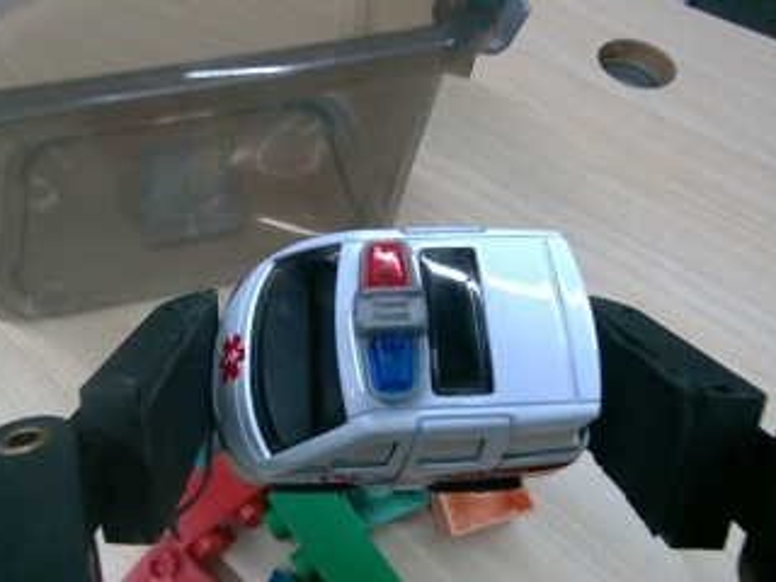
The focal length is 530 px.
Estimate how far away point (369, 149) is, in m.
0.188
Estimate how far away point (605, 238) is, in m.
0.270
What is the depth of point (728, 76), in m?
0.337
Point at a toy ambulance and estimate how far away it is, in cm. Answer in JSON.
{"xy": [411, 352], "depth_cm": 7.1}
